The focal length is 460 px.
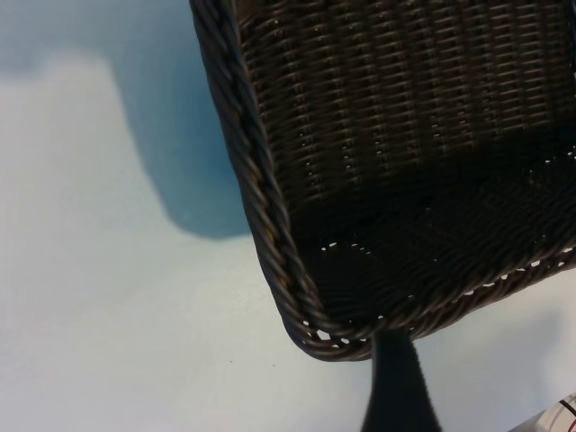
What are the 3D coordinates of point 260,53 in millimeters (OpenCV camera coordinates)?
(-13, -61, 190)

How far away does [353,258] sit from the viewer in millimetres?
202

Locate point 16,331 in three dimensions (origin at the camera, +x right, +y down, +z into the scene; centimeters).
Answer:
(-10.9, 5.0, 18.4)

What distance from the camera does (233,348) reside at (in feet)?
0.734

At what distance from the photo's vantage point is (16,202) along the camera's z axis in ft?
0.572

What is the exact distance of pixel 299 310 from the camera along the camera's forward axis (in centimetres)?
15.9

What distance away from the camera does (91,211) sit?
0.185m

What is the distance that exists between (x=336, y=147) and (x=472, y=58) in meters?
0.081

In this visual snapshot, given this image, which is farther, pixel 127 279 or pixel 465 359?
pixel 465 359

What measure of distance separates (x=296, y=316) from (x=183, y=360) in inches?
3.28

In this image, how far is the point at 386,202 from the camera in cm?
22.2

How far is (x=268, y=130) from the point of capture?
0.648 feet

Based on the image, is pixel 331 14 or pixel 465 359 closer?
pixel 331 14

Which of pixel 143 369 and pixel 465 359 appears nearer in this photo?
pixel 143 369

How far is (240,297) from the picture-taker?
21.9cm

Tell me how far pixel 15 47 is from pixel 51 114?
0.025 metres

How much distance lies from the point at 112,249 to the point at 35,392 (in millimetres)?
67

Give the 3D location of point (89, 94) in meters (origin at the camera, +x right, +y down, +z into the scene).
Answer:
(-0.077, -0.041, 0.176)

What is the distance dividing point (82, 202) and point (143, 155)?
0.030 metres

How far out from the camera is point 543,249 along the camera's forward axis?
18.3cm

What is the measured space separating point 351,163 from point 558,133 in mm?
118
